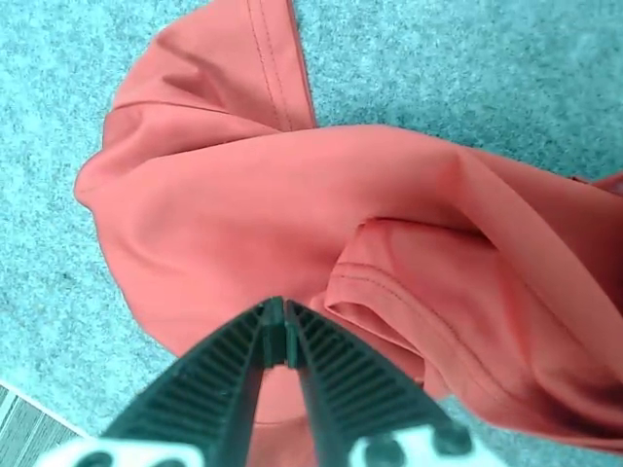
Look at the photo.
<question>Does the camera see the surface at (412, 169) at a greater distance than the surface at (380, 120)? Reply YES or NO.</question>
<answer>NO.</answer>
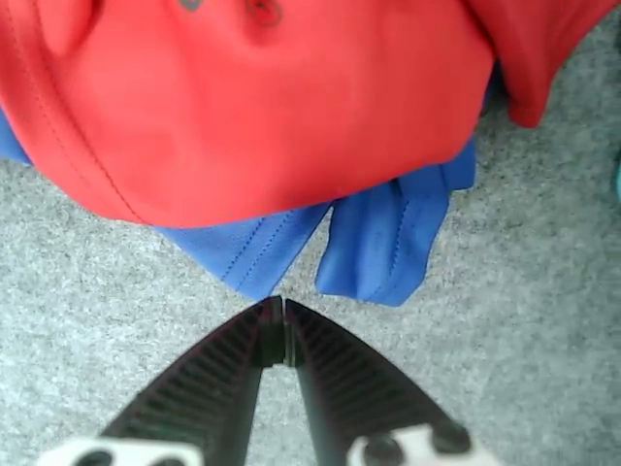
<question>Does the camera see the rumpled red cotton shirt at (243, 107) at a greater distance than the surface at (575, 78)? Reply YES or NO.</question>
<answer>NO.</answer>
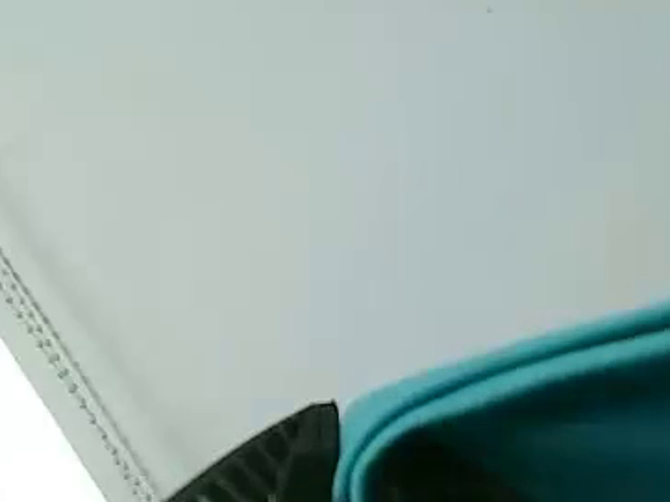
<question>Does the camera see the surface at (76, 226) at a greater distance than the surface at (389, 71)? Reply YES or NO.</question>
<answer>YES.</answer>
